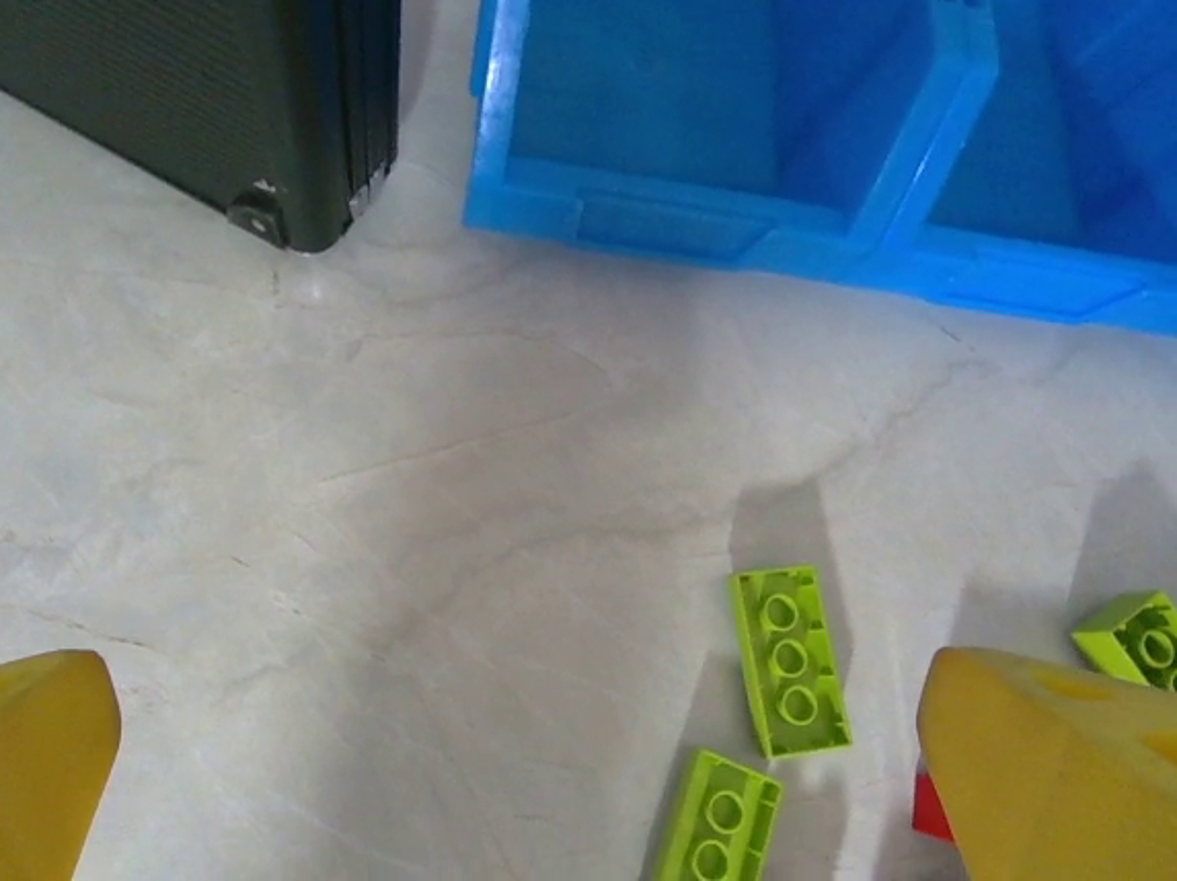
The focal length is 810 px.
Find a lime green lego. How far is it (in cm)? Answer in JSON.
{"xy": [719, 828], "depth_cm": 26.5}
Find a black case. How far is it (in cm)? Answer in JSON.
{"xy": [208, 33], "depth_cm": 20.1}
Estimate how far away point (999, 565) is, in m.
0.324
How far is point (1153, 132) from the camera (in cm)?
36.7
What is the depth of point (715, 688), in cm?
29.2
